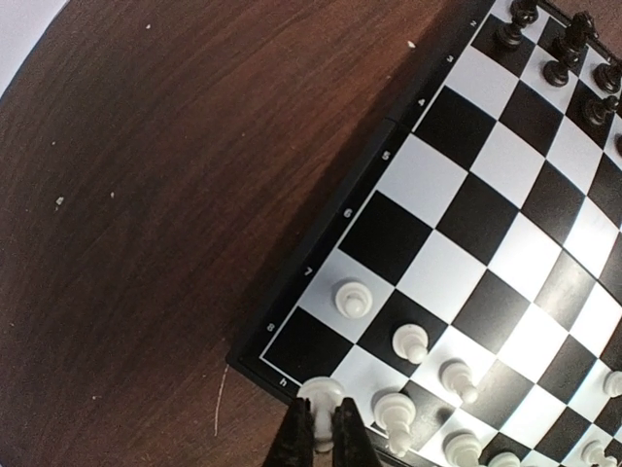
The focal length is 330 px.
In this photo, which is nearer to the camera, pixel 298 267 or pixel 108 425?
pixel 298 267

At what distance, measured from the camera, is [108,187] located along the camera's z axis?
177 millimetres

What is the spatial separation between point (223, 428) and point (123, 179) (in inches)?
6.40

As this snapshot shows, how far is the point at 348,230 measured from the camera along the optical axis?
0.477 ft

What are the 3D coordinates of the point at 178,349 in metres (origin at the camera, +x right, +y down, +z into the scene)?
(-0.082, 0.062, 0.171)

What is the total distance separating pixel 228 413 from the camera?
168 millimetres

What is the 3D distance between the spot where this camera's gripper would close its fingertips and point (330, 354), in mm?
52

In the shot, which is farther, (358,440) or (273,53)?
(273,53)

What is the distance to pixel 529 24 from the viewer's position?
0.134 metres

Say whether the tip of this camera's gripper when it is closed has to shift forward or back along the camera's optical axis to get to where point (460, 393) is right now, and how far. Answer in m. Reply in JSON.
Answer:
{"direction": "forward", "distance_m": 0.028}

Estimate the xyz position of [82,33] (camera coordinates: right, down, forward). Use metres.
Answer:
(-0.198, -0.174, 0.184)

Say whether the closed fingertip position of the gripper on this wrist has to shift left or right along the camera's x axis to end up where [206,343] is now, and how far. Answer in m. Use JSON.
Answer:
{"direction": "left", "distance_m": 0.064}

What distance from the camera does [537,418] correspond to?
13.3 cm

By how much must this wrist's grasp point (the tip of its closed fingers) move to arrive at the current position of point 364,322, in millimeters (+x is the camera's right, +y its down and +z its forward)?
(19, -17, 51)

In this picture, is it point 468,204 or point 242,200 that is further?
point 242,200

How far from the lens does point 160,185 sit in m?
0.172

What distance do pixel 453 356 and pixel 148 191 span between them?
187 millimetres

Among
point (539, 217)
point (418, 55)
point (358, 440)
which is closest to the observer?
point (358, 440)

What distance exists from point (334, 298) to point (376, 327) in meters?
0.023

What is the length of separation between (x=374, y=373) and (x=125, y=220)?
0.164 metres

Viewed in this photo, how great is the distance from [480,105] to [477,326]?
0.350ft

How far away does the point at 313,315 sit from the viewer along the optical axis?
146mm

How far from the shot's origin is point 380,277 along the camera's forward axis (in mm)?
143

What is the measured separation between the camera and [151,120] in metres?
0.174

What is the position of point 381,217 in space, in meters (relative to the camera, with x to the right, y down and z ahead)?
(0.027, -0.011, 0.144)

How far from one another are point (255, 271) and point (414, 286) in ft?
0.261

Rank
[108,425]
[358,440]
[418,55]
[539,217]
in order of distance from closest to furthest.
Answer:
[358,440], [539,217], [418,55], [108,425]
